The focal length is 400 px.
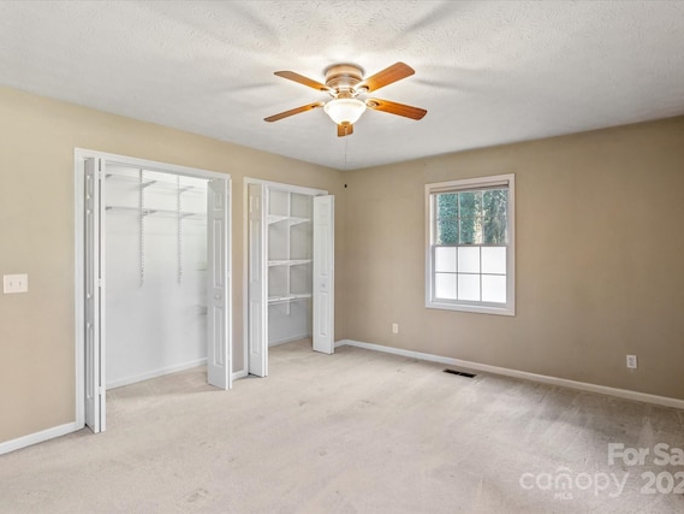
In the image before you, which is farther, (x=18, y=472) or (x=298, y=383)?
(x=298, y=383)

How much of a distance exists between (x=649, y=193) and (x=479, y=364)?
2369mm

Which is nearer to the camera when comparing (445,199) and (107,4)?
(107,4)

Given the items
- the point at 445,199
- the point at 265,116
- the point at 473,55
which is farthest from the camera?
the point at 445,199

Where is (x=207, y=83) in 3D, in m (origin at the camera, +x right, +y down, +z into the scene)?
(-0.93, -1.20, 2.77)

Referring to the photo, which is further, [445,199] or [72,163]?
[445,199]

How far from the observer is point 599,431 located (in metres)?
2.98

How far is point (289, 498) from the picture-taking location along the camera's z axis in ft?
7.27

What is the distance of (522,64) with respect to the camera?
8.01 ft

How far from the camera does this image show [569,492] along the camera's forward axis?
7.39 ft

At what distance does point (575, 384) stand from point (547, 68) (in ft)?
9.76

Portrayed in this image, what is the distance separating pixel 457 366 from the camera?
15.3ft

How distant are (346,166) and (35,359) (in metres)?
3.95

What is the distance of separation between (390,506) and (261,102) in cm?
286

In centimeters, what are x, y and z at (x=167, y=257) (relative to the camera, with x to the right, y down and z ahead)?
(-197, 0, 456)

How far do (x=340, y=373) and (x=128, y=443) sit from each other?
2176 mm

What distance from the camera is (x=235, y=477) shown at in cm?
243

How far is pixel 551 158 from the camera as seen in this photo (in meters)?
4.02

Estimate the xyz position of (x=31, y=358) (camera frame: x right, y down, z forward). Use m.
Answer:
(-2.23, 0.73, 2.91)

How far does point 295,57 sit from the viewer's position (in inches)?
94.1

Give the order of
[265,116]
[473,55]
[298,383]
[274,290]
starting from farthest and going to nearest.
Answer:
[274,290] > [298,383] > [265,116] > [473,55]

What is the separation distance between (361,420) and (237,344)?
174 centimetres

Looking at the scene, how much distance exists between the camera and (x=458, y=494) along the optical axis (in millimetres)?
2243
